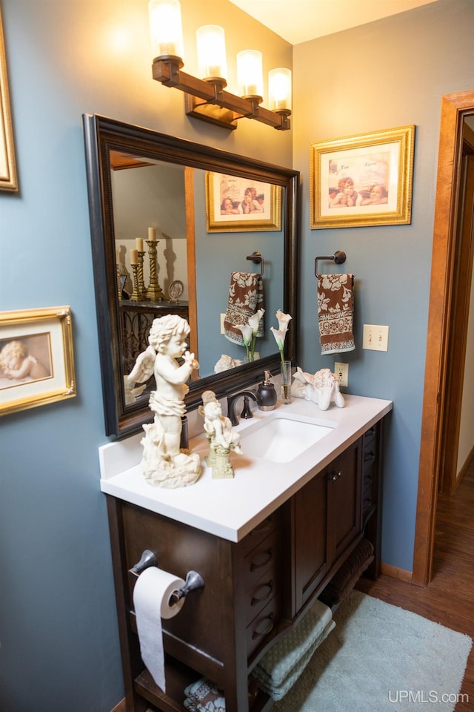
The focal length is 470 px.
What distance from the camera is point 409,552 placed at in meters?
2.20

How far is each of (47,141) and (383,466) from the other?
6.13ft

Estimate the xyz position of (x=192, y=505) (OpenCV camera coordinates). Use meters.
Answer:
(-0.12, 0.40, 1.26)

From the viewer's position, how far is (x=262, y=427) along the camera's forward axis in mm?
1923

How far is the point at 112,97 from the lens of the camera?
1349 mm

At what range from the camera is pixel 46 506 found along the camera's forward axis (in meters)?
1.28

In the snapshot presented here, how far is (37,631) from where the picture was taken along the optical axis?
4.23ft

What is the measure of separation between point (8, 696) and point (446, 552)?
2.05 metres

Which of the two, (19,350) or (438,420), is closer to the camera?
(19,350)

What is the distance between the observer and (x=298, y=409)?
2062 mm

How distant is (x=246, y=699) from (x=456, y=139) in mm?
2034

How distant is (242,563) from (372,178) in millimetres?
1618

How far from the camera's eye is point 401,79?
1903 mm

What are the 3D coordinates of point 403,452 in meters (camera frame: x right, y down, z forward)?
(0.76, 0.44, 2.15)

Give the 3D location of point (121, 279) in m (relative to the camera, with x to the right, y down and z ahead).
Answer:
(-0.34, -0.23, 1.40)

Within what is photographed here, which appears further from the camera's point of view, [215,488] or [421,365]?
[421,365]

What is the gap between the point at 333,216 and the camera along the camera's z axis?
7.05 feet

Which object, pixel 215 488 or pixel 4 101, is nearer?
pixel 4 101

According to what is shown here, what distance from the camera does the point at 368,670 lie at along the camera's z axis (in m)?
1.74

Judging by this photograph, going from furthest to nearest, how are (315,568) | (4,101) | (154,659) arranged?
(315,568)
(154,659)
(4,101)

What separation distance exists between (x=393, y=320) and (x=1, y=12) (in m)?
1.70

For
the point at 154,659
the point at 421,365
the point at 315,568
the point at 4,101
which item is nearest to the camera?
the point at 4,101

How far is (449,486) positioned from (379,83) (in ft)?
7.68
